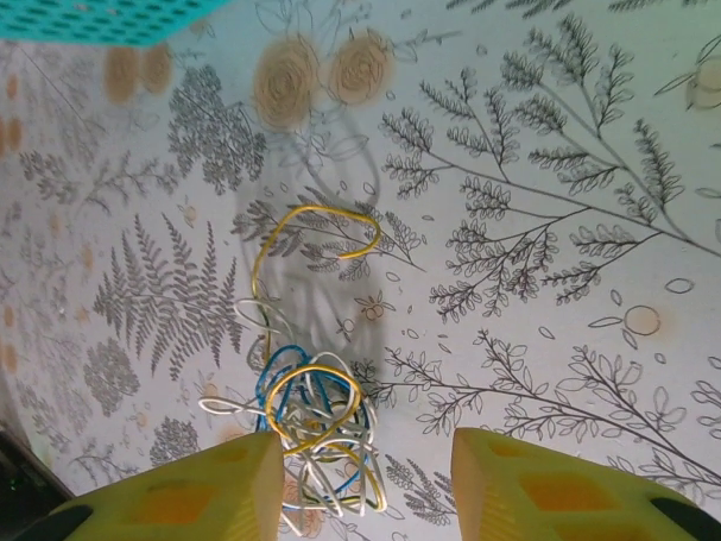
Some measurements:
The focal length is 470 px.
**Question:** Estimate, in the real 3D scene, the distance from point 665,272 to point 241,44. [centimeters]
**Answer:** I get 20.7cm.

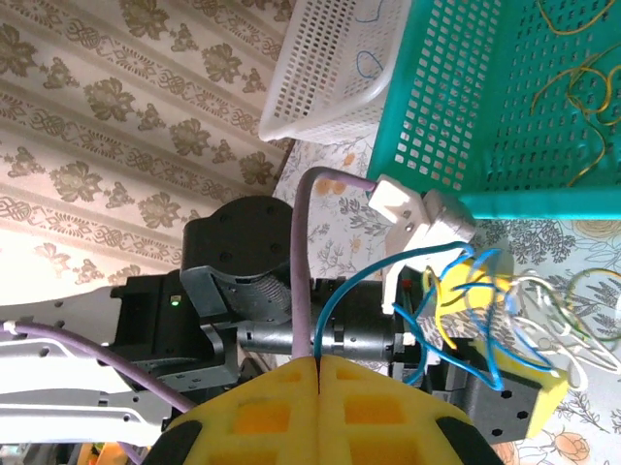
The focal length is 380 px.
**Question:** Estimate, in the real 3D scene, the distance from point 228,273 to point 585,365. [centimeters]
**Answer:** I get 24.4cm.

